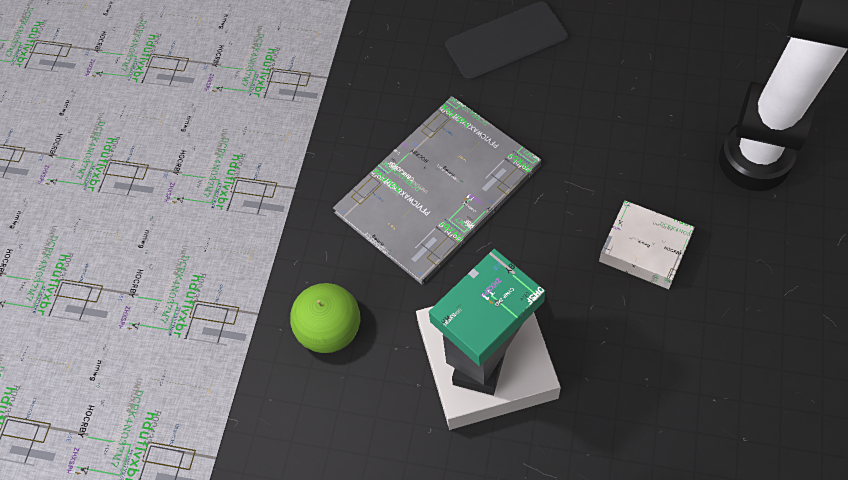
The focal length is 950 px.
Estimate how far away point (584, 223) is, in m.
1.107
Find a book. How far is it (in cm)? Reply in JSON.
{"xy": [437, 189], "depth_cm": 112.6}
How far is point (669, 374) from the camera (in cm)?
101.7
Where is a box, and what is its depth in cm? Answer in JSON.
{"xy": [646, 244], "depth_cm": 106.0}
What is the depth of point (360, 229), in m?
1.108
